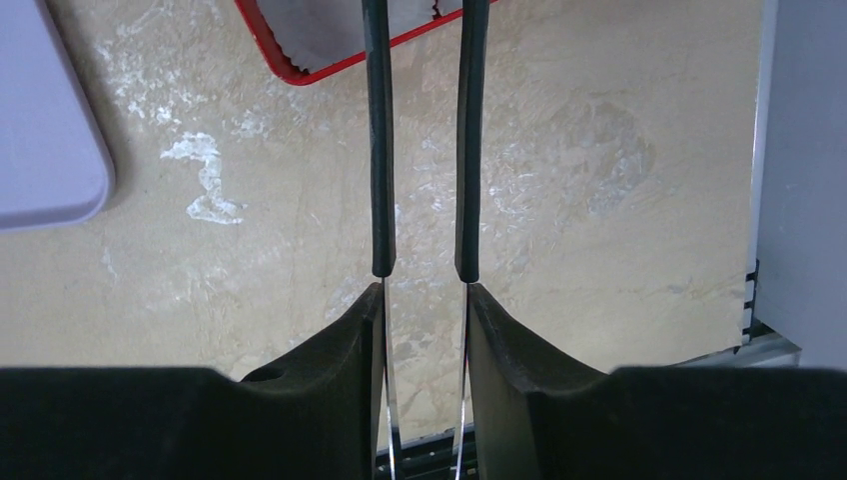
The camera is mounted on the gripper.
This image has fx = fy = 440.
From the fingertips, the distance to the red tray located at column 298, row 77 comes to 117 millimeters.
